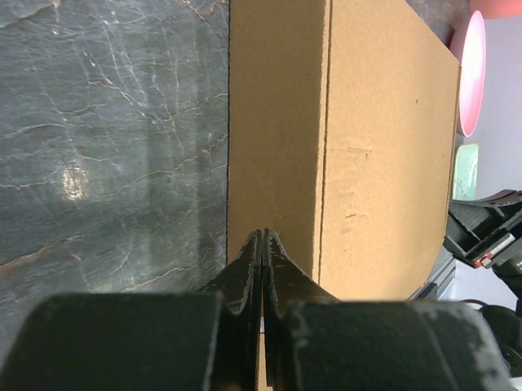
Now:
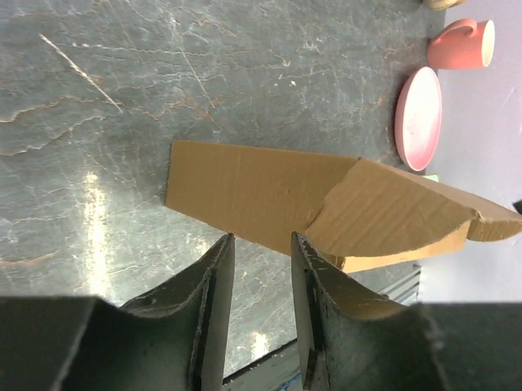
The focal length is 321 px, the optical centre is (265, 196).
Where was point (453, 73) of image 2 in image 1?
[492, 26]
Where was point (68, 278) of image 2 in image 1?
hidden
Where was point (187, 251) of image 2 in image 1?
hidden
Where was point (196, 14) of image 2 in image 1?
out of view
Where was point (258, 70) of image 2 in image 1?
out of view
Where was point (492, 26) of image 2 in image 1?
out of view
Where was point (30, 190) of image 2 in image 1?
out of view
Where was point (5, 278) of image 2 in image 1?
out of view
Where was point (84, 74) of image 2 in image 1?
out of view
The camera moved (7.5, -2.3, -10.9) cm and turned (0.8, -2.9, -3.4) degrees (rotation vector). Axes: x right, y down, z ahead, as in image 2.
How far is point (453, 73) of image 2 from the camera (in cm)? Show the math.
Match in image 1: (492, 26)
Lens distortion: small
Corrected for the turn = (492, 26) rotated by (-0.8, 2.9, 3.4) degrees = (526, 40)
Shift in x = 526 - 453 = 73 px
Pixels from centre = 526 - 265 = 261 px
Depth = (focal length · move right - pixels from centre · move ahead) / shift = (321 · 7.5 - 261 · (-10.9)) / 73 = (2407.5 - (-2844.9)) / 73 = 5252.4 / 73 = 72.0 cm
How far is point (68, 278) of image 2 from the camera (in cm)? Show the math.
Match in image 1: hidden, so can't triangulate
Depth ≈ 24.0 cm
